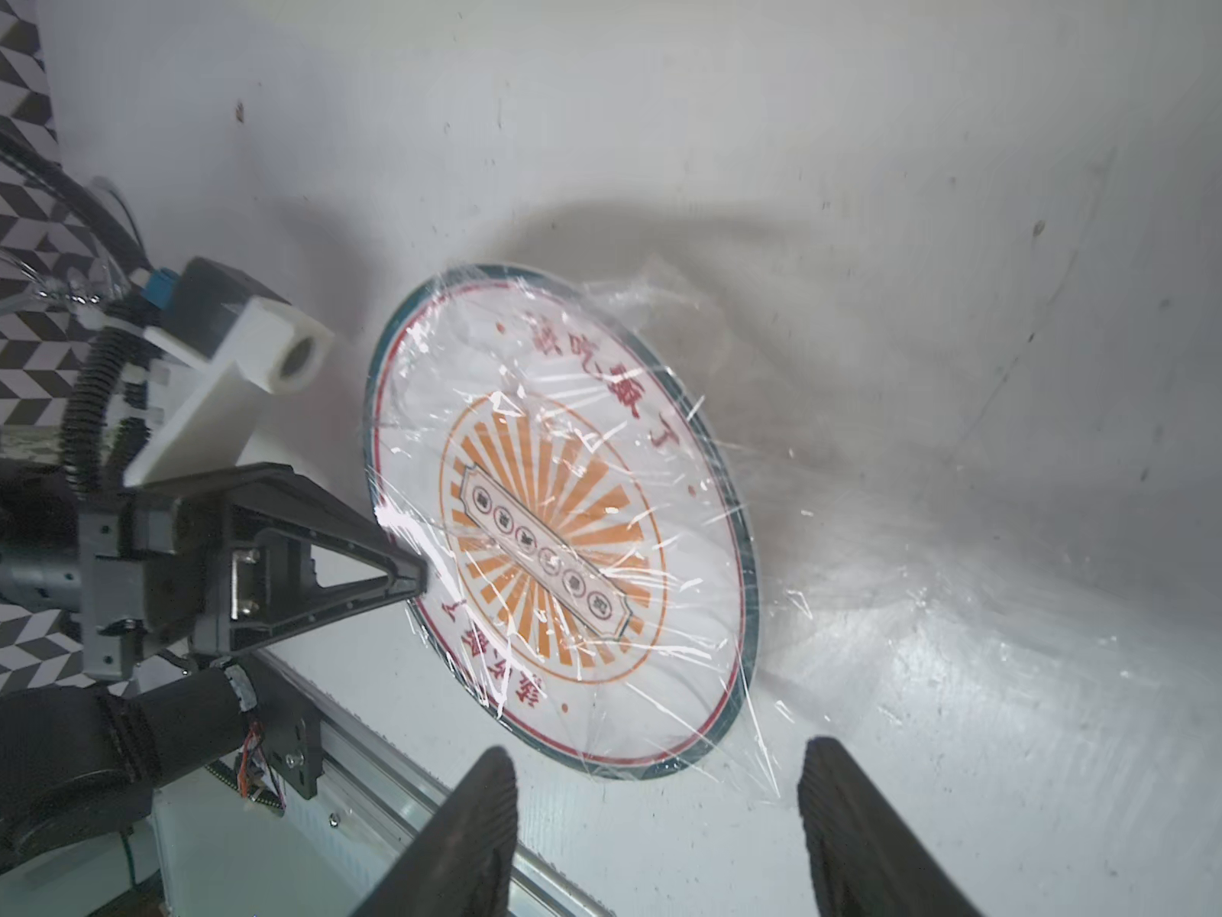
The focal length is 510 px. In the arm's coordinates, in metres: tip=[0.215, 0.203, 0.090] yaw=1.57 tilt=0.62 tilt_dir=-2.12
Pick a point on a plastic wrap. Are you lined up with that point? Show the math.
Plastic wrap: pixel (552, 472)
Going straight down, the gripper lands at: (740, 618)
Gap right in the image ≈ -0.067 m
Gap up in the image ≈ 0.035 m
Image right, in the arm's axes = (cos(yaw), sin(yaw)) = (cos(1.57), sin(1.57)) = (0.001, 1.000)
Image up, in the arm's axes = (-sin(yaw), cos(yaw)) = (-1.000, 0.001)
Move = gap right × image right + gap up × image up = -0.067 × (0.001, 1.000) + 0.035 × (-1.000, 0.001) = (-0.035, -0.067) m
Goal = tip + move = (0.215, 0.203) + (-0.035, -0.067) = (0.180, 0.136) m
Distance to move = √((-0.035)² + (-0.067)²) = 0.076 m
Lined up (within 0.02 m)? 0.076 ≥ 0.02, so no
